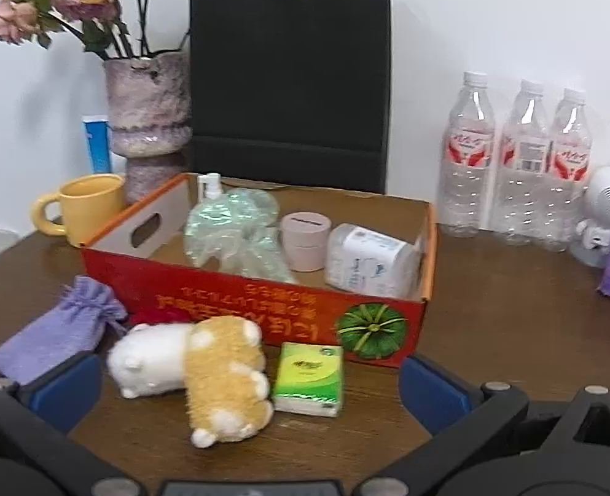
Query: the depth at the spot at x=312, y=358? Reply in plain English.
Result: From the lens, the spot at x=312, y=358 is about 359mm away.
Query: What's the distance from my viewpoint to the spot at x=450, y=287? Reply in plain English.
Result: The camera sees the spot at x=450, y=287 at a depth of 504mm.
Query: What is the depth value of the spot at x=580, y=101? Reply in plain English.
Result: From the viewpoint of this photo, the spot at x=580, y=101 is 501mm away.
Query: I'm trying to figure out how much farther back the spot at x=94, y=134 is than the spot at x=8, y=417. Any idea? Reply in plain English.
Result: Subtracting the depth of the spot at x=8, y=417 from that of the spot at x=94, y=134 gives 588mm.
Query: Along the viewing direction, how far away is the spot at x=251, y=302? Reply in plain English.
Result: The estimated depth of the spot at x=251, y=302 from the camera is 382mm.
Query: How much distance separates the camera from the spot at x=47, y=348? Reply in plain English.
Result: The depth of the spot at x=47, y=348 is 352mm.
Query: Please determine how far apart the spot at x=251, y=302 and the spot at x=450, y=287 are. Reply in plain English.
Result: The vector from the spot at x=251, y=302 to the spot at x=450, y=287 has a length of 245mm.
